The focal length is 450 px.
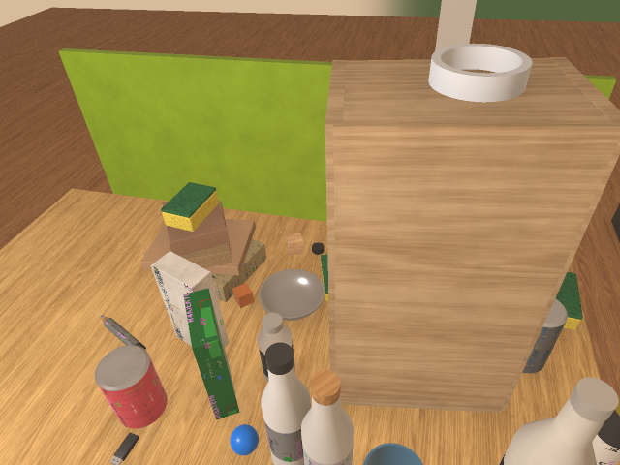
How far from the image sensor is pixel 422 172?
1.378 feet

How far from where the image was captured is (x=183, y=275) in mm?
669

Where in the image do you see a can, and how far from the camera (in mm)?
(132,386), 609 mm

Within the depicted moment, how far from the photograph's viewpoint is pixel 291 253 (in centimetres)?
95.0

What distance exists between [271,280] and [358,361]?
0.30 meters

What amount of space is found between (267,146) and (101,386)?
0.68 metres

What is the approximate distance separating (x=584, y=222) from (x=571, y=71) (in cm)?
15.9

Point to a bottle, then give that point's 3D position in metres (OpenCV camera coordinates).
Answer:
(326, 424), at (0.018, 0.204, 0.481)

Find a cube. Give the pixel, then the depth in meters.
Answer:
[243, 294], 0.833 meters

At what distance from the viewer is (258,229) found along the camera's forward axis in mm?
1024

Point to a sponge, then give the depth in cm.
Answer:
(190, 206), 81.6 cm

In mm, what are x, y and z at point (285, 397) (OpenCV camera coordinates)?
(-28, 186, 513)

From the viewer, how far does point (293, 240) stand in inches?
37.01

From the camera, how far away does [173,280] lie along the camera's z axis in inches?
26.40

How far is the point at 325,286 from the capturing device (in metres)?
0.84

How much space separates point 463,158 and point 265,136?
75.4 centimetres

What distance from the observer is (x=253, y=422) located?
67.2 cm

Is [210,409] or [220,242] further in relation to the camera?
[220,242]

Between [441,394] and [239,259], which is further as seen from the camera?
[239,259]

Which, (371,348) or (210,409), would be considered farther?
(210,409)

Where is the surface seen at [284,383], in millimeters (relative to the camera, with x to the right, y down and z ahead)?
(-28, 166, 499)
